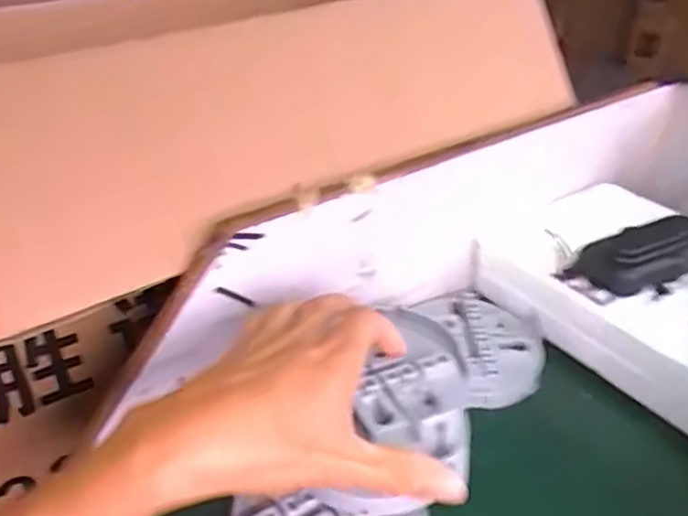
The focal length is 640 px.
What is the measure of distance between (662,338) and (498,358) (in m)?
0.105

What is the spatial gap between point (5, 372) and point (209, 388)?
0.670 ft

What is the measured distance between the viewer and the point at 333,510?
342 millimetres

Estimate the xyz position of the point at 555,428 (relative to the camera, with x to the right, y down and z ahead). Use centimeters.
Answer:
(14.2, 11.4, 44.1)

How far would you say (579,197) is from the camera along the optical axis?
56.1cm

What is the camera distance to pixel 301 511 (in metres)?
0.343

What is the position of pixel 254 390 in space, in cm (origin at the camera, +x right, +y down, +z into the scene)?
(-3.9, 5.8, 27.8)

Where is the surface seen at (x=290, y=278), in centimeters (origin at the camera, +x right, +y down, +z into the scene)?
(-3.5, 1.3, 41.9)

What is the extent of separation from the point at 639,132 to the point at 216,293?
0.418 metres

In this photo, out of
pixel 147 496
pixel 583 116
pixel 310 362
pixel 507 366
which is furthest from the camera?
pixel 583 116

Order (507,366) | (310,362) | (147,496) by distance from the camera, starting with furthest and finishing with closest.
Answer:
(507,366), (310,362), (147,496)

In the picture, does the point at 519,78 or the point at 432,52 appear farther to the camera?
the point at 519,78

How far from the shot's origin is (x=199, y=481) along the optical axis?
0.829 feet

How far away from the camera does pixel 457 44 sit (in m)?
0.488

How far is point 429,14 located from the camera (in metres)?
0.451

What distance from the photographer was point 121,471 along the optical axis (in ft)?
0.806

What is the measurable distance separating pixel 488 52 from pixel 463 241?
15.5 centimetres

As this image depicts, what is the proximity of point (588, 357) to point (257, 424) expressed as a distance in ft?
0.874

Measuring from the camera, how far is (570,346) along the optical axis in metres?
0.459

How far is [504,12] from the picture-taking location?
0.522 meters

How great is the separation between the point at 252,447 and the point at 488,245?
1.037 feet

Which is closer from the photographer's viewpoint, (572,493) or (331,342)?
(331,342)
